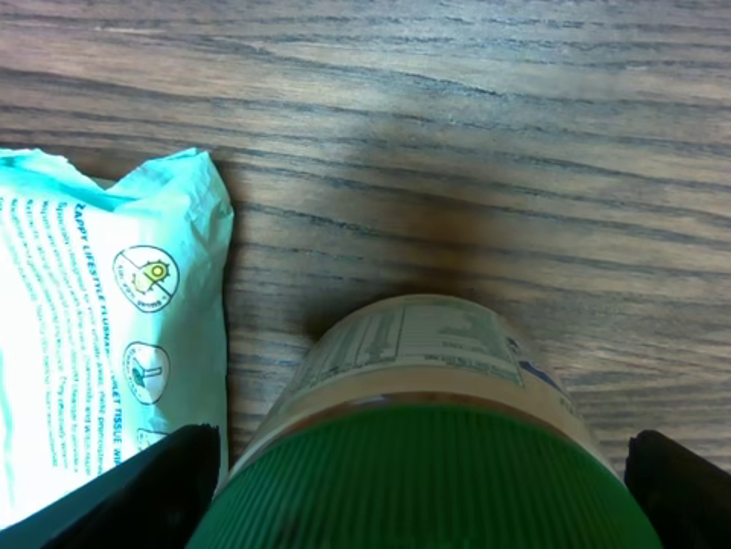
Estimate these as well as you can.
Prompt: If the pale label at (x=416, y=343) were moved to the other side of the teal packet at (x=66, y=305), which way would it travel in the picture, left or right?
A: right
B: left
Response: B: left

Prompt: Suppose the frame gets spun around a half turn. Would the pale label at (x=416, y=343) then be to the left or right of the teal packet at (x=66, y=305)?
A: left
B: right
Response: A: left

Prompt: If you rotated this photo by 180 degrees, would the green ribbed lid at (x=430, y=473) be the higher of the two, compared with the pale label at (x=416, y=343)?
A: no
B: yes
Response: B: yes

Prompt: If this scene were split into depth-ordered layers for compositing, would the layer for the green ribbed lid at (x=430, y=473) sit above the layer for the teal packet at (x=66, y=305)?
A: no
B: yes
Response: B: yes

